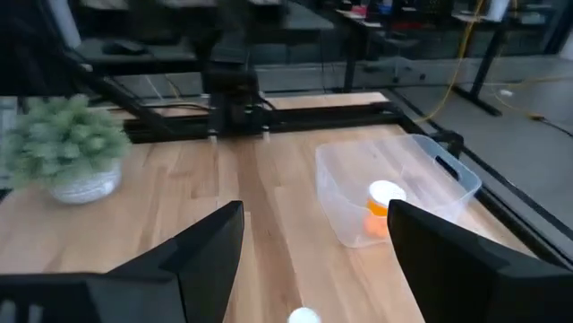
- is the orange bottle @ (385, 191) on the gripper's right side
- yes
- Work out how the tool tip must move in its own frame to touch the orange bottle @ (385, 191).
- 10.3 cm to the right, then 10.8 cm down, then 23.2 cm forward
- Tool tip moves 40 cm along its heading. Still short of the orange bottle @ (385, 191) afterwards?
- no
